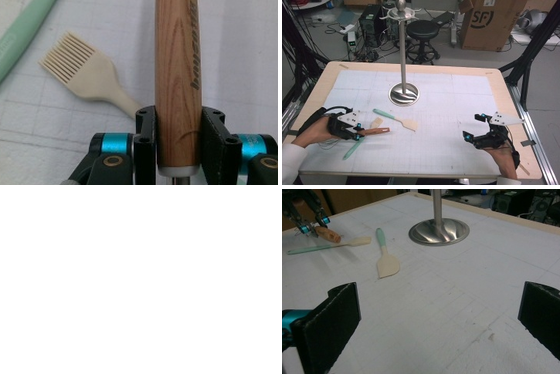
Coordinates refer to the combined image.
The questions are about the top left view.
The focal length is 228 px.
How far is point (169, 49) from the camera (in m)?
0.091
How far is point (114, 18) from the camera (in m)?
0.158
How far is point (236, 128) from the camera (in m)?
0.140
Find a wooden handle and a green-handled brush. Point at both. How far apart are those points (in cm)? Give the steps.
Wooden handle: at (178, 68), depth ≈ 9.0 cm
Green-handled brush: at (17, 42), depth ≈ 15.2 cm
Difference in the image plane ≈ 10.7 cm
Depth difference = 15.2 − 9.0 = 6.2 cm
Total distance = √(difference in the image plane² + depth difference²) = √(10.7² + 6.2²) = 12.4 cm
